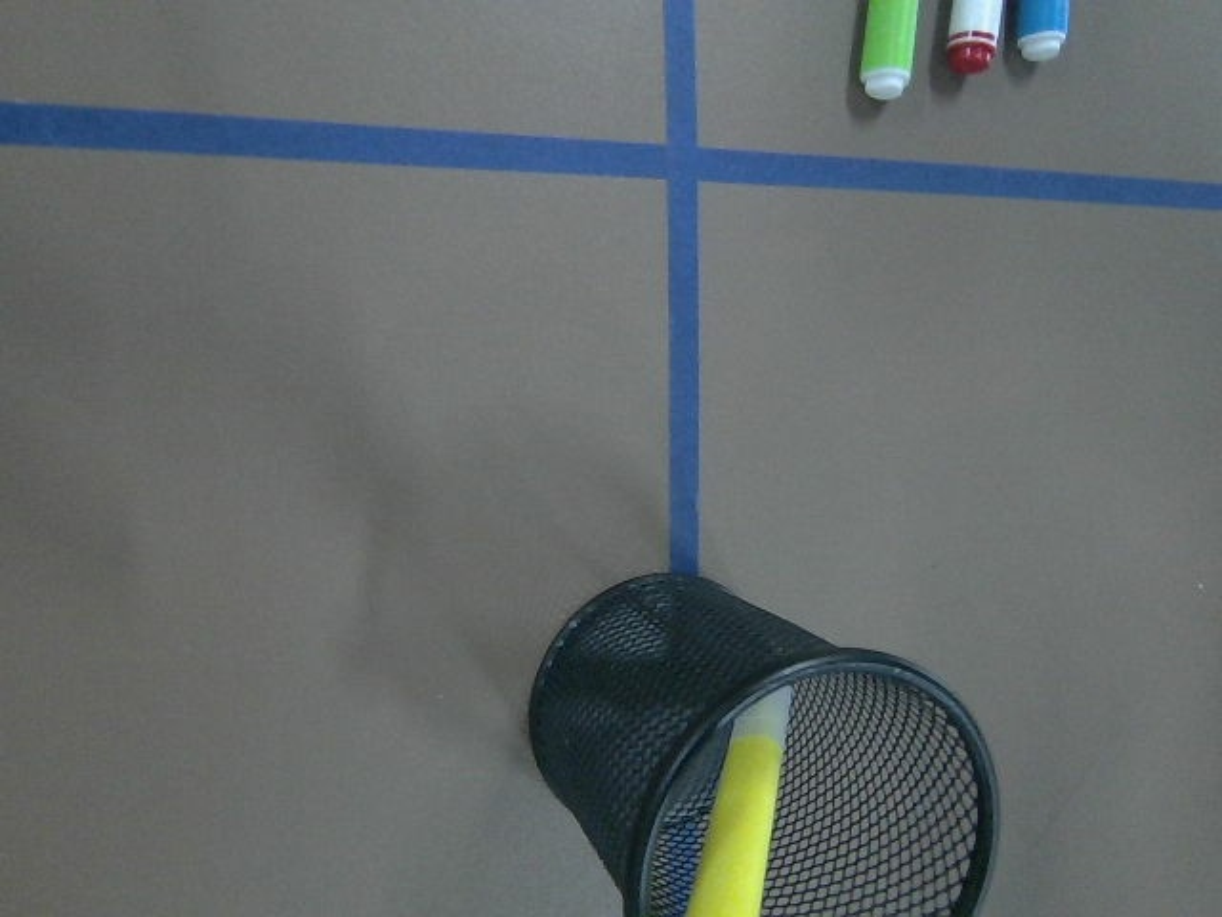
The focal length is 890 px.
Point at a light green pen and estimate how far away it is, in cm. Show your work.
Position in the image: (888, 42)
Opposite edges: (863, 46), (914, 52)
Size in pixels = √((914 - 863)² + (52 - 46)²) = 51 px
Actual size ≈ 1.6 cm
Distance = focal length × actual size / size in pixels = 890 × 1.6 / 51 = 27.9 cm
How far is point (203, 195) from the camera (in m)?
0.223
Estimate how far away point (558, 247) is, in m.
0.254
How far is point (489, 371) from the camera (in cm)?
25.1
